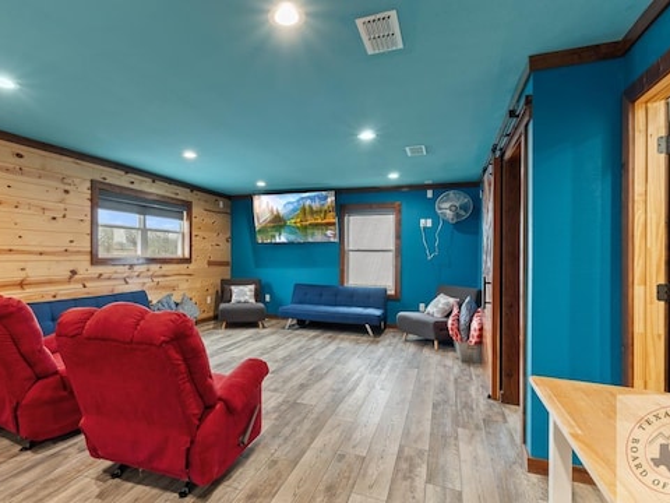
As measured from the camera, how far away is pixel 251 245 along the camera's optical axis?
730cm

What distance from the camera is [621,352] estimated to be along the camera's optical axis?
7.39ft

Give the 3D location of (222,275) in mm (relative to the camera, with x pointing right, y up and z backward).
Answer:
(-2216, -477, -7154)

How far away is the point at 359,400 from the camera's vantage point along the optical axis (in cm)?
333

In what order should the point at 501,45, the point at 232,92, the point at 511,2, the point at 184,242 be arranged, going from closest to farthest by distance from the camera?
1. the point at 511,2
2. the point at 501,45
3. the point at 232,92
4. the point at 184,242

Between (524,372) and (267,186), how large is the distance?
16.3 ft

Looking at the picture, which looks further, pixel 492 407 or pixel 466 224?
pixel 466 224

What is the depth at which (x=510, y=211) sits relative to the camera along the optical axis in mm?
3320

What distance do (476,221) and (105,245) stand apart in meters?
5.49

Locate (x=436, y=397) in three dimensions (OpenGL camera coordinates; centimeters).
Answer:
(87, -129, -347)

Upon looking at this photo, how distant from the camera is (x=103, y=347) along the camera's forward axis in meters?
1.64

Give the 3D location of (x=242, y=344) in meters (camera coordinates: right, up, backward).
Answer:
(-1.30, -1.29, -5.11)

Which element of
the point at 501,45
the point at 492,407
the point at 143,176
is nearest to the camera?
the point at 501,45

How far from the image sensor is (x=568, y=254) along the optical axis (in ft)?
7.61

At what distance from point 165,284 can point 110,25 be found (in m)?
4.32

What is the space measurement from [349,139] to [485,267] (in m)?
2.05

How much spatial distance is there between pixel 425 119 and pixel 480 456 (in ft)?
8.43

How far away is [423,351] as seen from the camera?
5.11 meters

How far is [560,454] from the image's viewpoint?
1543 millimetres

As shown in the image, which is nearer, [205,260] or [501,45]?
[501,45]

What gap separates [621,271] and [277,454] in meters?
2.24

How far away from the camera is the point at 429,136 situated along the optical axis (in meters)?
3.83

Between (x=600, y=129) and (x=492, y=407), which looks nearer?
(x=600, y=129)
